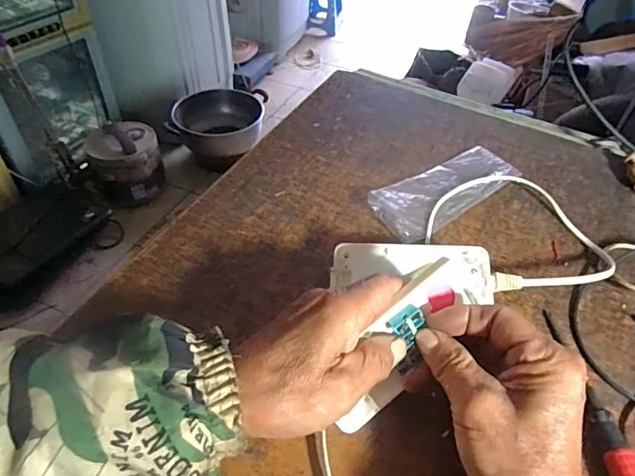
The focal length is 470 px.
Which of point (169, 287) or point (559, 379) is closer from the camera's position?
point (559, 379)

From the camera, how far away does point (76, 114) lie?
5.593ft

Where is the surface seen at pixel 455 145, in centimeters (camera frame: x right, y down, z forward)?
(15.9, -10.7, 54.3)

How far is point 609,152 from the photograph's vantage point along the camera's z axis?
0.570 metres

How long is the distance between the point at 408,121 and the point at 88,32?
4.241 feet

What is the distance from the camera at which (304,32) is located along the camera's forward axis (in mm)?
2559

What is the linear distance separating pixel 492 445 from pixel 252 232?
0.871 ft

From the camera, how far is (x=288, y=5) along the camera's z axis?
2221mm

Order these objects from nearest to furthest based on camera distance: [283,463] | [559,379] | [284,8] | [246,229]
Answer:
[559,379], [283,463], [246,229], [284,8]

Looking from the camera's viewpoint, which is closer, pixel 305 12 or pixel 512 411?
pixel 512 411

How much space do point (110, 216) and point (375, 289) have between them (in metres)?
1.298

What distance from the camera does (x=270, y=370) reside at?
0.822 ft

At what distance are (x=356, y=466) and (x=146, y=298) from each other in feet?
0.661

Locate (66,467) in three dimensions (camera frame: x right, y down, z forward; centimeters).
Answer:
(-11.8, 10.8, 22.0)

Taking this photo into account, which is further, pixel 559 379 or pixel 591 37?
pixel 591 37

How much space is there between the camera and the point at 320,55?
2.498m

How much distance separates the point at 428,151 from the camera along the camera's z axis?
53.2 cm

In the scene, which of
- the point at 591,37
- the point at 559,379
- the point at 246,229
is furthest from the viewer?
the point at 591,37

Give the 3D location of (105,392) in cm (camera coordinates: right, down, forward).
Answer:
(-10.1, 7.4, 22.4)

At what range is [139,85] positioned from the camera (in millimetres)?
1610

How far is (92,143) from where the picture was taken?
1.429m

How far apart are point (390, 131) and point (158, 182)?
3.822ft

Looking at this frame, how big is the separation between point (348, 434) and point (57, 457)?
0.170 meters
